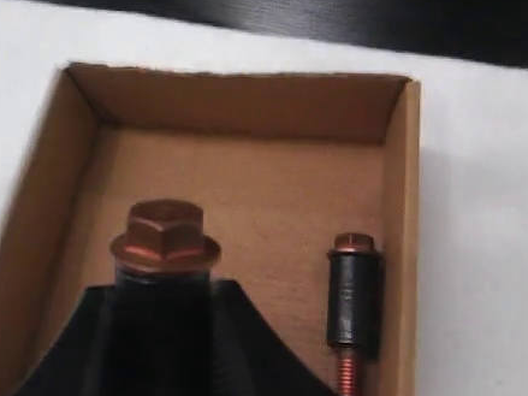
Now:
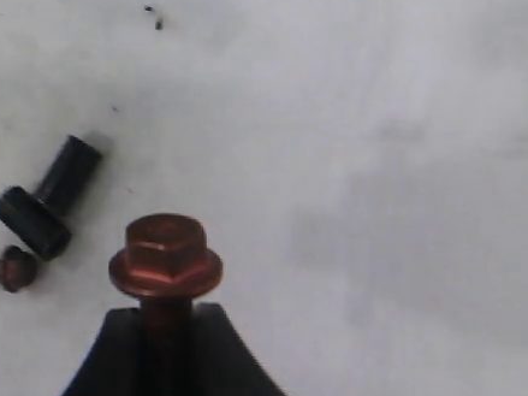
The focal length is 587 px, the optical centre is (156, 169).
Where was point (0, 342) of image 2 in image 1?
out of view
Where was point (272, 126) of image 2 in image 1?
out of view
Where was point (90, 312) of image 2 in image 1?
out of view
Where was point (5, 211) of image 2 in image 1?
out of view
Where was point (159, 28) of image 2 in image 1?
out of view
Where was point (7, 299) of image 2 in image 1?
out of view
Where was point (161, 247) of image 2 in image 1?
moved
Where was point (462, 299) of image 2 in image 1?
out of view
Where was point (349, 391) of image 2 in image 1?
out of view
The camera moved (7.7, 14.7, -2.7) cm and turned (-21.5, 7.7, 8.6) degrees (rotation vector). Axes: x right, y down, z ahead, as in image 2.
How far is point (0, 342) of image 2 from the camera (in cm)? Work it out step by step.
Same point in image 1: out of view, so can't triangulate
Estimated depth: about 26.9 cm
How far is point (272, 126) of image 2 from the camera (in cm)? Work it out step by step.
Same point in image 1: out of view, so can't triangulate
Estimated depth: about 26.4 cm
